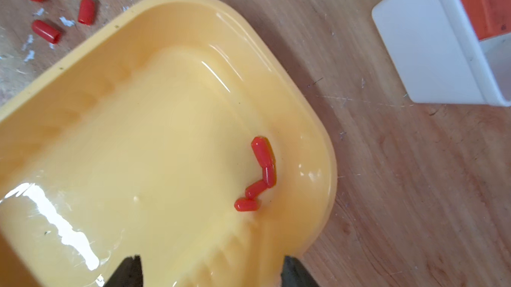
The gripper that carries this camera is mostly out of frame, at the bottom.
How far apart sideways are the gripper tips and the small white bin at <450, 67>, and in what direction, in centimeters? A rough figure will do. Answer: right: 18 cm
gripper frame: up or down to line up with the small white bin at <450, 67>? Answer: up
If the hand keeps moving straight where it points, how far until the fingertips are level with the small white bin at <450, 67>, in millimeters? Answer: 134 mm
